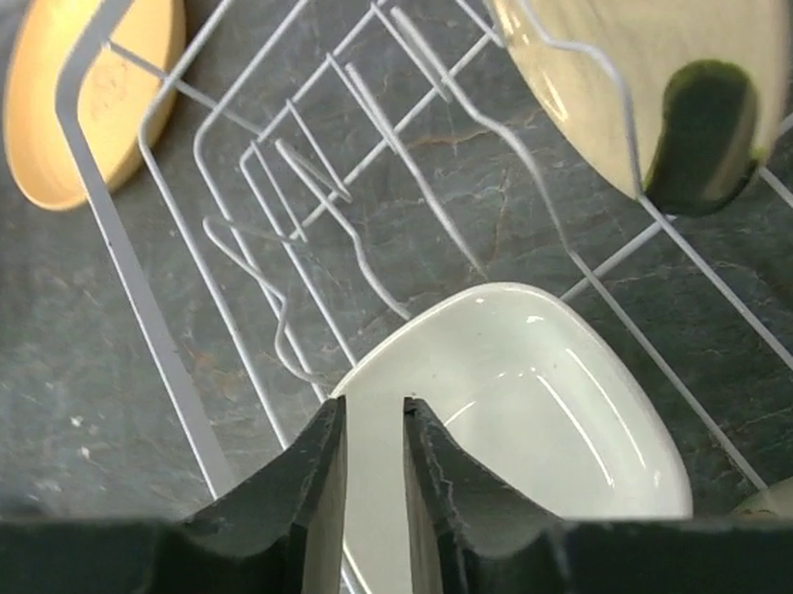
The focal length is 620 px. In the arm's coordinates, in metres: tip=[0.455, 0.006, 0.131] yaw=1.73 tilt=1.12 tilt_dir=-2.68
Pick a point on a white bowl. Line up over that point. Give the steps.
White bowl: at (536, 397)
Spot straight below the gripper: (492, 418)
Error right in the image ≈ 0.016 m
Error up in the image ≈ 0.007 m
Image right, in the arm's axes = (cos(yaw), sin(yaw)) = (cos(1.73), sin(1.73)) = (-0.159, 0.987)
Image up, in the arm's axes = (-sin(yaw), cos(yaw)) = (-0.987, -0.159)
Move = error right × image right + error up × image up = 0.016 × (-0.159, 0.987) + 0.007 × (-0.987, -0.159) = (-0.009, 0.015) m
Goal = tip + move = (0.455, 0.006) + (-0.009, 0.015) = (0.446, 0.021) m
Length of the move = √((-0.009)² + 0.015²) = 0.017 m
Lined up before the move (within 0.02 m)? 0.017 < 0.02, so yes
